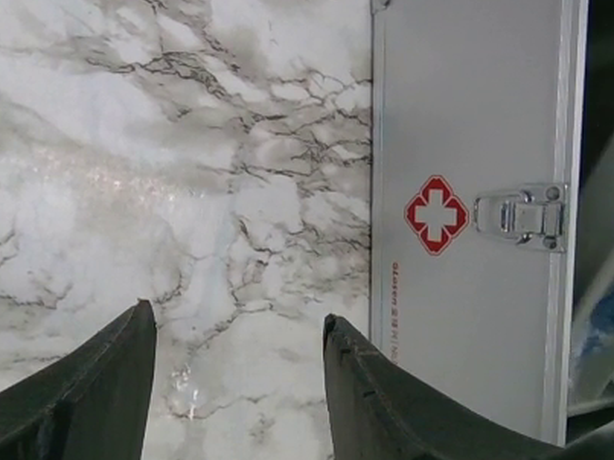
From the lens, point (357, 264) is about 34.9 cm away.
Point (308, 192) has a depth from the camera of 32.2 cm.
The vector from point (357, 264) to point (471, 226) has a length of 7.5 cm.
Seen from the camera, point (471, 226) lies at a depth of 29.9 cm.
Depth-wise, of point (157, 19) and point (252, 256), the nearer is point (157, 19).
Between point (194, 437) and point (96, 207), the one more in the foreground is point (96, 207).
Straight-line distance, point (194, 437) to point (157, 19): 19.7 cm.
